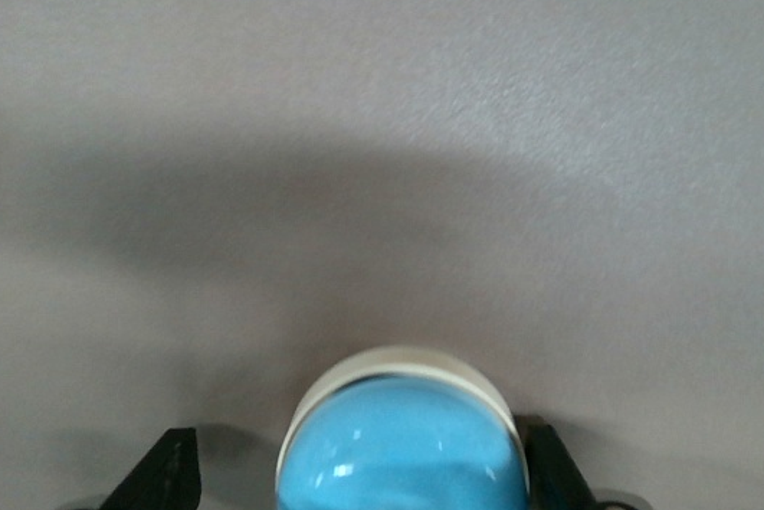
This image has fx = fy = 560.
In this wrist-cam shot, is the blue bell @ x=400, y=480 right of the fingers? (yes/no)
Yes.
